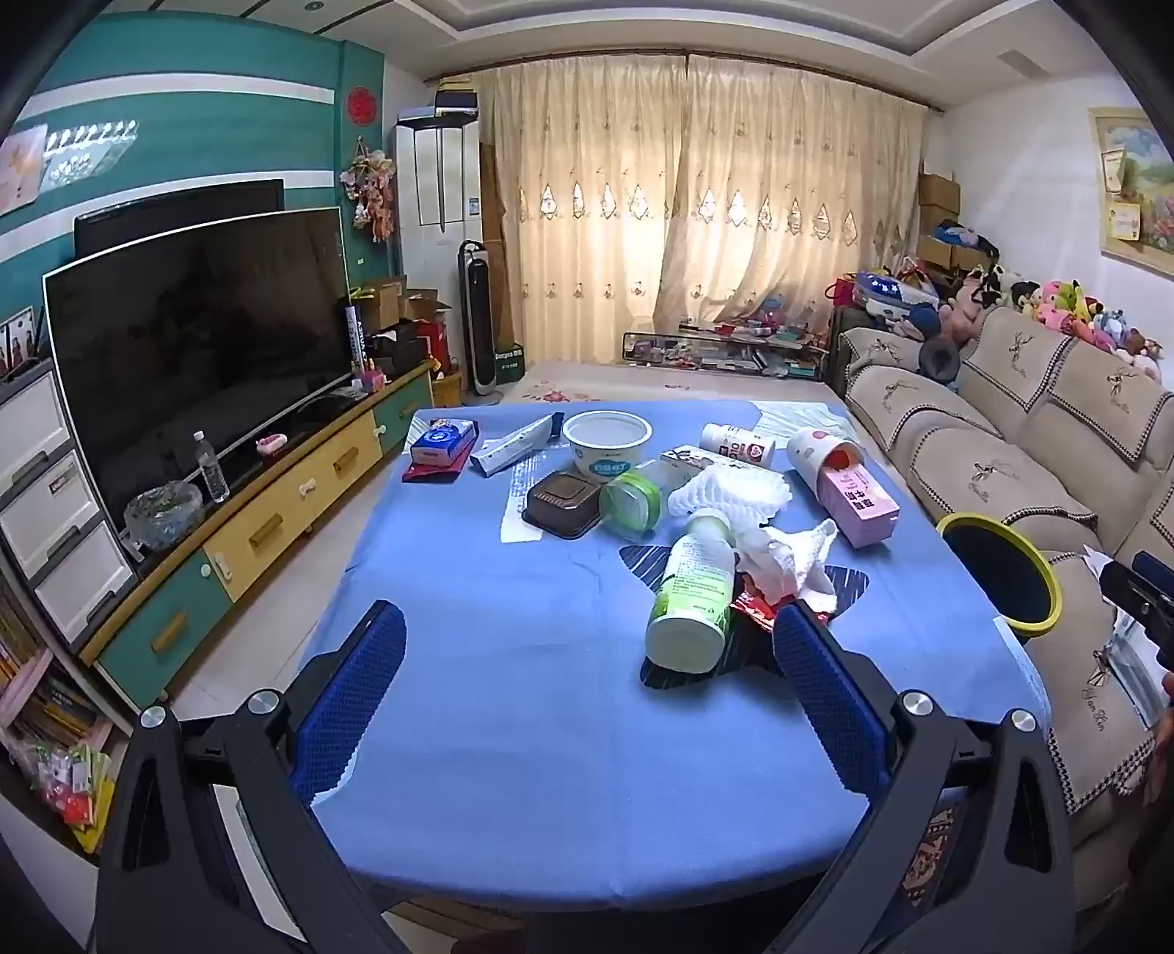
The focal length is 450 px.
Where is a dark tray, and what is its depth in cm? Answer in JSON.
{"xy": [562, 503], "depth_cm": 45.2}
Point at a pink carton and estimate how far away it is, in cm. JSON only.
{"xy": [855, 496], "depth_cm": 40.8}
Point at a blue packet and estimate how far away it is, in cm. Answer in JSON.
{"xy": [441, 445], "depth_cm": 55.8}
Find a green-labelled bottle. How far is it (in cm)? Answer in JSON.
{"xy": [694, 588], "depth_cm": 31.4}
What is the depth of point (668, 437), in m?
0.621
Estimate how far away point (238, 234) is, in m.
1.148
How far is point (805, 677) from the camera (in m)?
0.088
